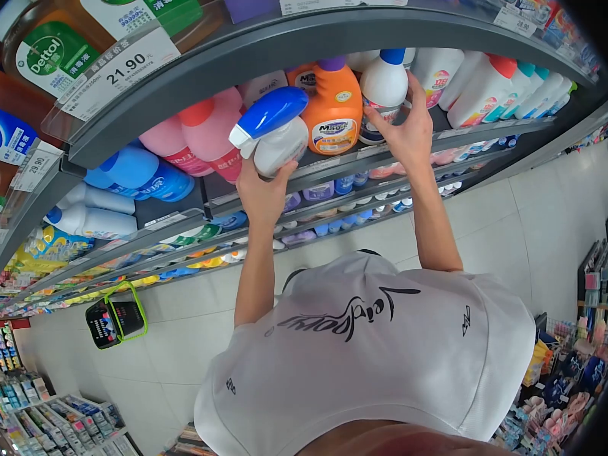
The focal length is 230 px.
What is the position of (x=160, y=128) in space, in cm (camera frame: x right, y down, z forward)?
(-18.8, -13.6, 24.7)

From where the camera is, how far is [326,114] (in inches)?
12.93

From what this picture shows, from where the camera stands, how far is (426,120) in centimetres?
27.3

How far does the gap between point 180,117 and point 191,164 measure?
0.159 m

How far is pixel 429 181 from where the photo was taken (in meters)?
0.317

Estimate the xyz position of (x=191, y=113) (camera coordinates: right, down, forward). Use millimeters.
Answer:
(-133, -141, 235)

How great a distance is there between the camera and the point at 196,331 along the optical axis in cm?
147.9

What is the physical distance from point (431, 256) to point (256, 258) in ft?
1.039

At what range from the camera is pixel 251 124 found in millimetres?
191

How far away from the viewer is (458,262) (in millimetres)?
367

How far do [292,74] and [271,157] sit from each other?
0.633 feet

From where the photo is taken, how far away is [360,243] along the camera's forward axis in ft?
5.294

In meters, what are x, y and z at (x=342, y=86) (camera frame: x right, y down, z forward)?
(0.054, -0.182, 0.260)

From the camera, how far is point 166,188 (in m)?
0.381

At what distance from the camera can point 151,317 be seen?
5.374 ft
